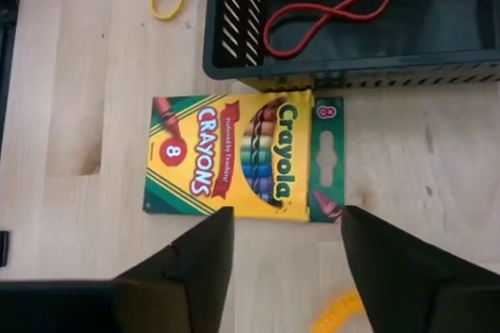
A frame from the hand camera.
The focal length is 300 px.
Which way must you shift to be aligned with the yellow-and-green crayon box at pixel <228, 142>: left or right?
left
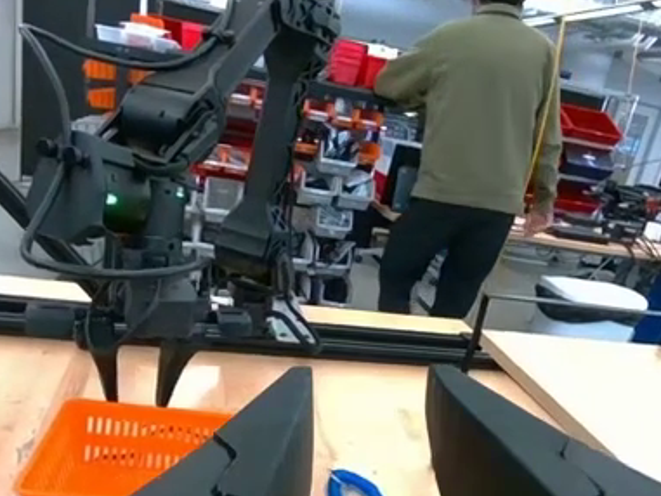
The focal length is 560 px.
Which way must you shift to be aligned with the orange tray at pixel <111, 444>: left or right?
left
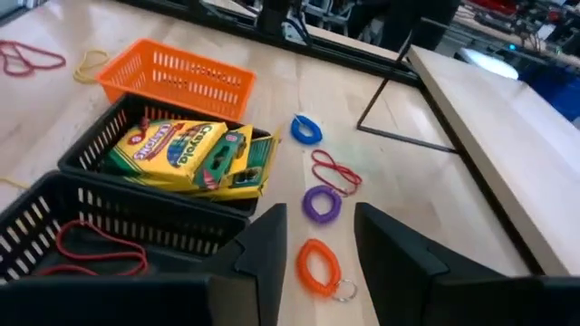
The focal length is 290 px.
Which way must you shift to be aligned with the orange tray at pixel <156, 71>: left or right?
left
